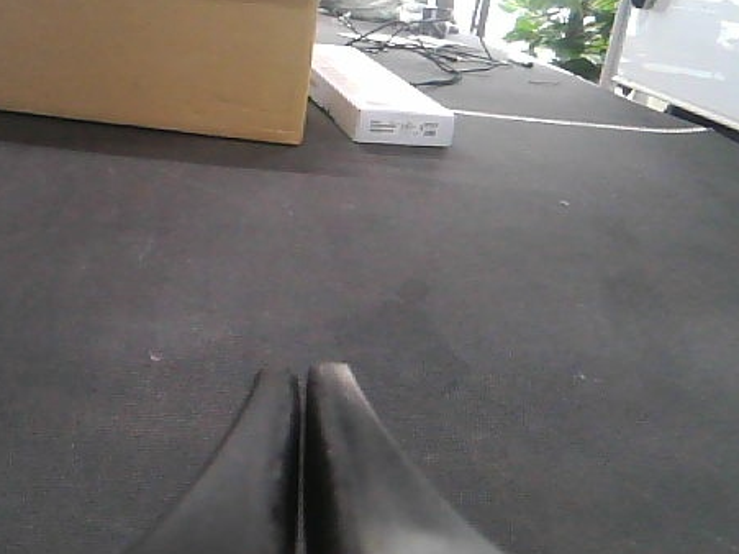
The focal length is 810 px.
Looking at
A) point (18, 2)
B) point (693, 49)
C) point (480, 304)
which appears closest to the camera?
point (480, 304)

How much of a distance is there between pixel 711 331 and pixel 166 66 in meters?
0.639

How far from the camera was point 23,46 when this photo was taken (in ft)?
2.948

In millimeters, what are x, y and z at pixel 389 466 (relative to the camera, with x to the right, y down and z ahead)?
(2, 21, 90)

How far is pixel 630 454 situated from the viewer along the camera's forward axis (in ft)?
1.543

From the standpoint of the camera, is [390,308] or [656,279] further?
[656,279]

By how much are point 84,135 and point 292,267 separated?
40.1 centimetres

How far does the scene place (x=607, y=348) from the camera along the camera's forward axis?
0.593m

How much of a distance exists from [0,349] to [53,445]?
10.0cm

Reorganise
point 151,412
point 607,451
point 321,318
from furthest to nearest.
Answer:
point 321,318, point 607,451, point 151,412

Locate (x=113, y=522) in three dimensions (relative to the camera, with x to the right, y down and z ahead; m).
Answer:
(-0.111, 0.106, 0.354)

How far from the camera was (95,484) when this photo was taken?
0.374 m

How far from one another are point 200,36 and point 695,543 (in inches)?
28.91

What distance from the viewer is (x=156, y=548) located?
2.87 inches

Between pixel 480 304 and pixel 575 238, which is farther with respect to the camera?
pixel 575 238

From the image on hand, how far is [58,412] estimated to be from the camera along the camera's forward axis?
0.418 metres

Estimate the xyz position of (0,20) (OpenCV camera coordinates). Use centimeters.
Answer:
(-42.0, -29.2, 88.2)

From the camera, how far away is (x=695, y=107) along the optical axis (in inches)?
61.71

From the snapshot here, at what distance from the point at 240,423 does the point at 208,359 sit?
0.403 m

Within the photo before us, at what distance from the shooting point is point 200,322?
53.2 cm

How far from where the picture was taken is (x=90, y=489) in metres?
0.370

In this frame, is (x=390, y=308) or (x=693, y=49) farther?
(x=693, y=49)

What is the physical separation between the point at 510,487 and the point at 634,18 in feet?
5.286
